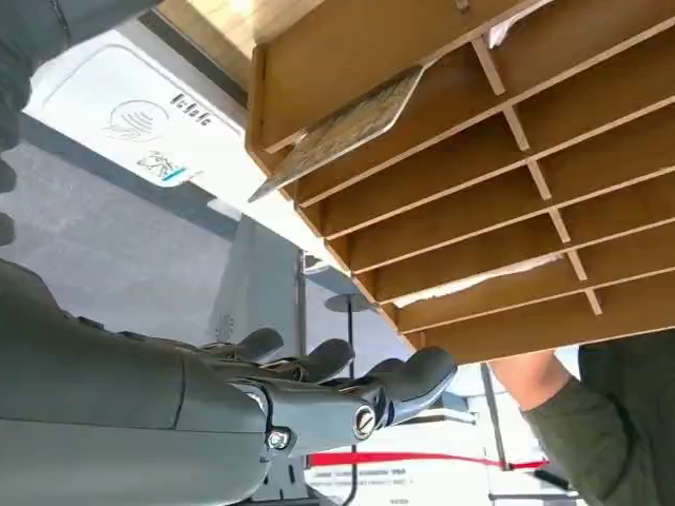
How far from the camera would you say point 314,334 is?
10.033ft

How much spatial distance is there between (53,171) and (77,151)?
0.150 m

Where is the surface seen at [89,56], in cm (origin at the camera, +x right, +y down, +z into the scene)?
(-11.2, -8.8, 19.9)

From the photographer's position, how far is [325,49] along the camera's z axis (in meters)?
0.204

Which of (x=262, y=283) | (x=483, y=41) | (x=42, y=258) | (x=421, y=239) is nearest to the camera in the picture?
(x=483, y=41)

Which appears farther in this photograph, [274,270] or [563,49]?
[274,270]

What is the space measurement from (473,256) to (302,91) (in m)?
0.116

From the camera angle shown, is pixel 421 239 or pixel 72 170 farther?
pixel 72 170

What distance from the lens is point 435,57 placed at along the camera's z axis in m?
0.164

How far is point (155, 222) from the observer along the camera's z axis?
5.674 feet

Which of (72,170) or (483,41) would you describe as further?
(72,170)

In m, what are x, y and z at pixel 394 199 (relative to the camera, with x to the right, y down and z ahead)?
(0.026, -0.025, 0.214)

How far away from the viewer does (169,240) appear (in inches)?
73.06

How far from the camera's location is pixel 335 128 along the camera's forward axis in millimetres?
165

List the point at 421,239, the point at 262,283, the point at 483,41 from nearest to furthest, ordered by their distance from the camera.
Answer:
the point at 483,41 < the point at 421,239 < the point at 262,283

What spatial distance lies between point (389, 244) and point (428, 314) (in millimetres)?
53

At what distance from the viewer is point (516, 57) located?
17.1 centimetres

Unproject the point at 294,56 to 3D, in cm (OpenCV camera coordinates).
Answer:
(-2.0, -9.4, 21.7)

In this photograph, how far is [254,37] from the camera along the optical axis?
0.233 m

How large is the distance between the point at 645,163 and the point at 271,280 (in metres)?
1.281

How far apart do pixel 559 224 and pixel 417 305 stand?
0.304ft

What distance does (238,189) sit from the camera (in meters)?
0.346

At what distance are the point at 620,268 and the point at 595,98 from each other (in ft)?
0.271
